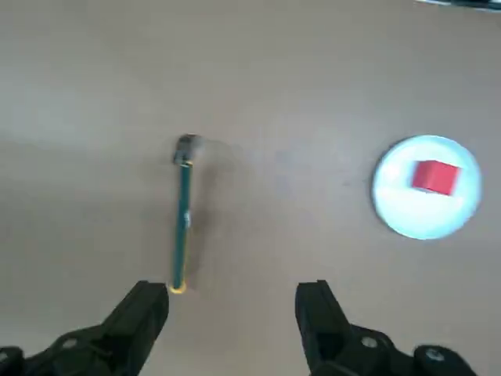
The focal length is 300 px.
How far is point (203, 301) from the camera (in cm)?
57.3
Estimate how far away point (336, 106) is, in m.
0.54
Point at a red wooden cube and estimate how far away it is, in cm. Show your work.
Location: (436, 175)
Opposite edges: (432, 191), (439, 161)
Size in pixels = √((439 - 432)² + (191 - 161)²) = 31 px
Real size ≈ 5.1 cm
Distance from the camera = focal length × real size / size in pixels = 300 × 5.1 / 31 = 49.4 cm
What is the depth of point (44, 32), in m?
0.53
